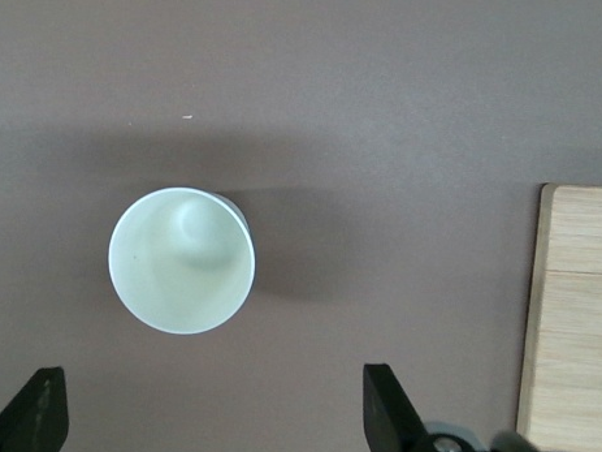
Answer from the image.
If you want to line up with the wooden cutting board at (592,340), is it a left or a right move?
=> right
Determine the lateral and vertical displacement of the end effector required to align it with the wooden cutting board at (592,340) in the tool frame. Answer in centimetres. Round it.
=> It's 22 centimetres to the right and 5 centimetres down in the gripper's frame.
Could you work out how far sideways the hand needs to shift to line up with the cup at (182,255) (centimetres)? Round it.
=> It's 3 centimetres to the left.
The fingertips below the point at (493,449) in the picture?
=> No.
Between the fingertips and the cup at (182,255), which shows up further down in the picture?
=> The fingertips are further down in the picture.
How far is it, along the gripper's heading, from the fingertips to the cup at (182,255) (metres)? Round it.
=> Around 0.18 metres to go.
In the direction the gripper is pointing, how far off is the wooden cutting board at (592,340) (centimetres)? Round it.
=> The wooden cutting board at (592,340): 13 centimetres.
